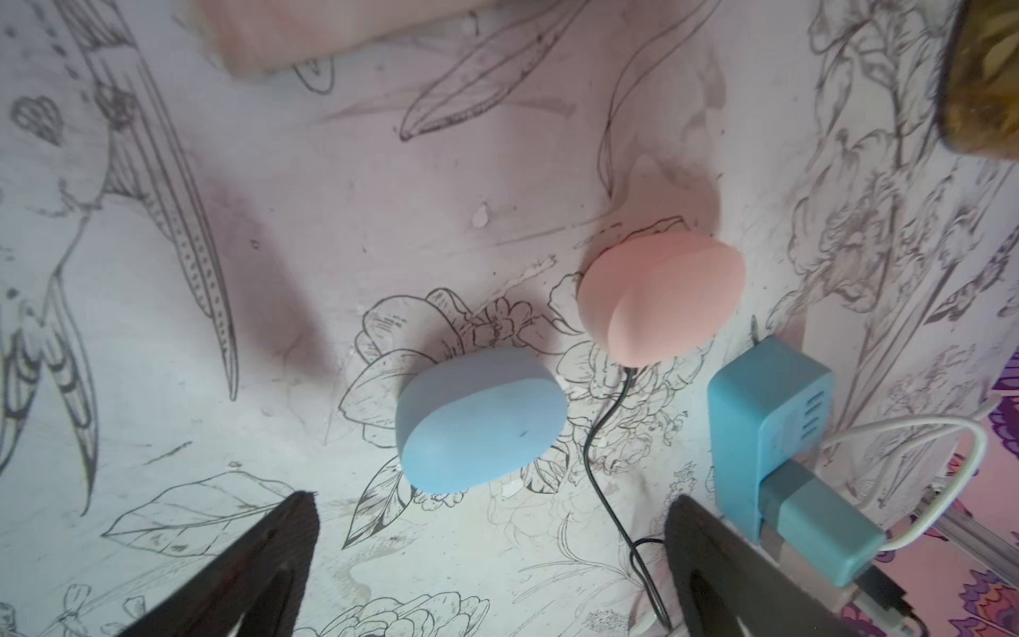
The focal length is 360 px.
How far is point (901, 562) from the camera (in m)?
0.61
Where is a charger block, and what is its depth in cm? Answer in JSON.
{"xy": [769, 392], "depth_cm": 17.8}
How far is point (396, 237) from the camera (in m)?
0.10
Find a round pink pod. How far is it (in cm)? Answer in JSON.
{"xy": [659, 293], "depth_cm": 11.7}
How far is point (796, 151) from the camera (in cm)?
14.5
